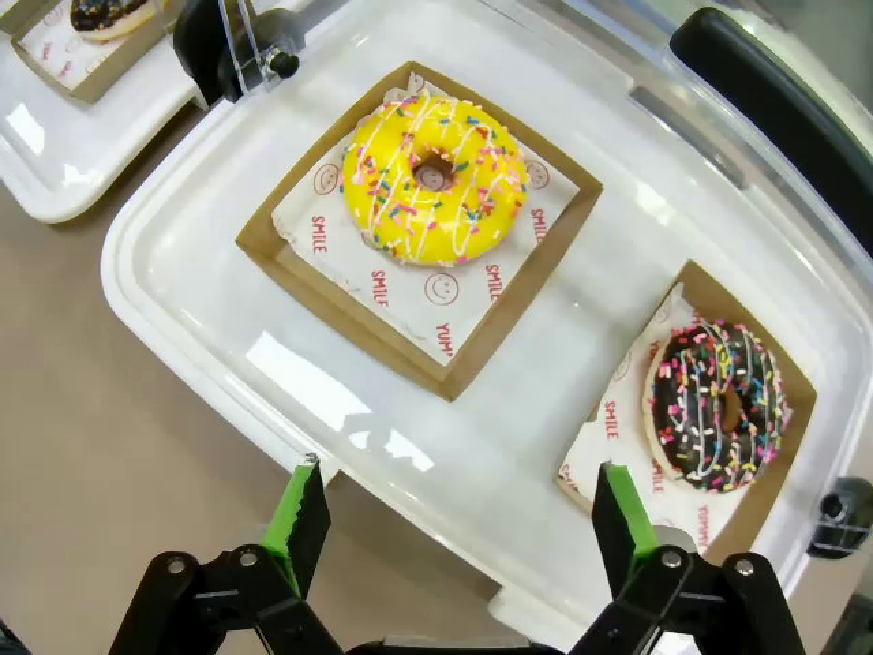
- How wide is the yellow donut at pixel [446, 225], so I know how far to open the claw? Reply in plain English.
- About 90 millimetres, judging by the image.
